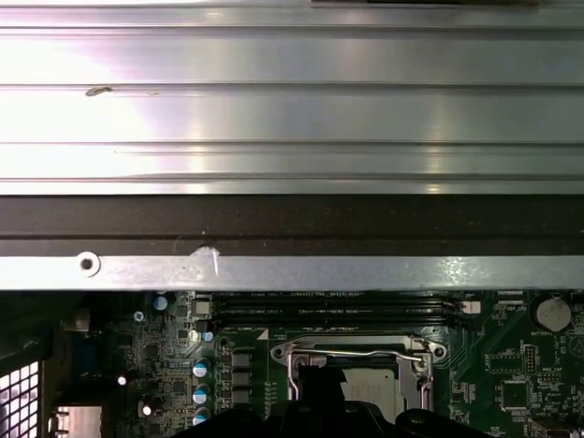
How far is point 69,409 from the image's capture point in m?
0.184

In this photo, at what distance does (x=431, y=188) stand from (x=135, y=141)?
211 mm

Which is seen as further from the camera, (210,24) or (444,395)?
(210,24)

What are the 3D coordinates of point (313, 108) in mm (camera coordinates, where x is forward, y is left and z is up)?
(256, -15, 76)

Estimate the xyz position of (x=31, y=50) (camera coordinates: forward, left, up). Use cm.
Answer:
(25.1, 17.7, 11.5)

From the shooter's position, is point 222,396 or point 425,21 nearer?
point 222,396

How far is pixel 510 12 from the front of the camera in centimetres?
25.2

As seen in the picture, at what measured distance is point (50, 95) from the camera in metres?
0.254

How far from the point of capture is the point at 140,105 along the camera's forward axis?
25.7cm

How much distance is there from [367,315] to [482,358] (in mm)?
74

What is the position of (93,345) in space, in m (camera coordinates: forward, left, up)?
(0.211, 0.115, -0.073)

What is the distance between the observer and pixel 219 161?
26.3cm

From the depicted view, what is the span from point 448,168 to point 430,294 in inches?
3.75

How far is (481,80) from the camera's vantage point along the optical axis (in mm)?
252

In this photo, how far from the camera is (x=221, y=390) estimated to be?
0.698 feet

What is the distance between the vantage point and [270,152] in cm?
26.2

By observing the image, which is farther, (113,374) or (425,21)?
(425,21)

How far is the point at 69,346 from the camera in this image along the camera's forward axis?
0.200 metres

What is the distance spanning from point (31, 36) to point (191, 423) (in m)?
0.272

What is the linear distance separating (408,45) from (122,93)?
0.200 m

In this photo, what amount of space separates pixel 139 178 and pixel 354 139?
0.154 meters
